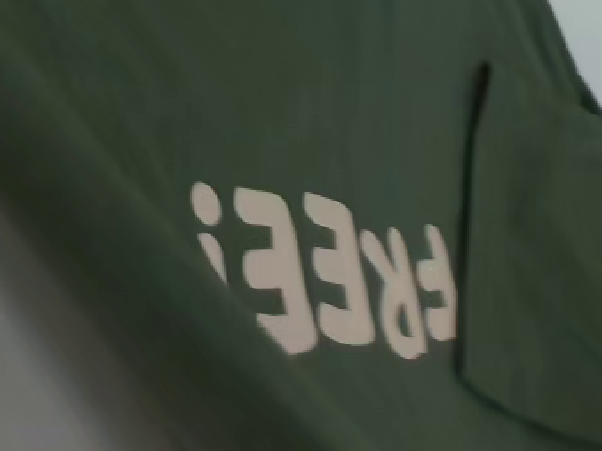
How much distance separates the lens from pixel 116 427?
26.0 centimetres

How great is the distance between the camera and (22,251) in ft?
0.82

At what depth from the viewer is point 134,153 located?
0.29 meters

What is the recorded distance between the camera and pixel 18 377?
0.784 feet

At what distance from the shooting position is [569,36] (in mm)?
692

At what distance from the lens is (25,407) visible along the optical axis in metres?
0.24
